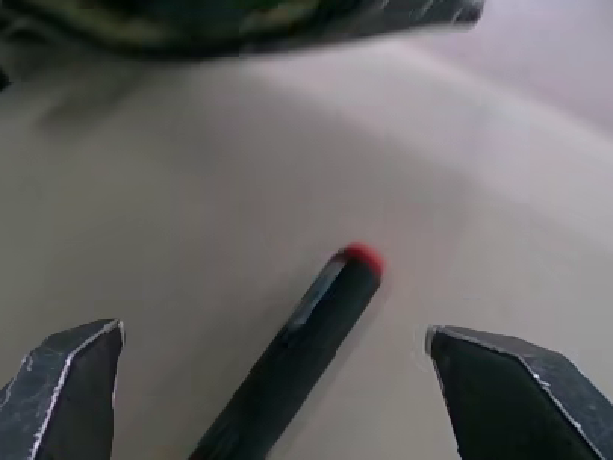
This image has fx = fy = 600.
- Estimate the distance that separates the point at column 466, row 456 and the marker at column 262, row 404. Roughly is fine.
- About 8 cm.
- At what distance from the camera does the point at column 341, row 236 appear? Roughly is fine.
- About 20 cm.
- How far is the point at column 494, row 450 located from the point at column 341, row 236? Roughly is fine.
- About 12 cm.
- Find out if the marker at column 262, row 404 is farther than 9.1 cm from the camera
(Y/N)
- Y.
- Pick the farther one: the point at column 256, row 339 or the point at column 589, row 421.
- The point at column 256, row 339.
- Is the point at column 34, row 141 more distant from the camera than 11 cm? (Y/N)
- Y.
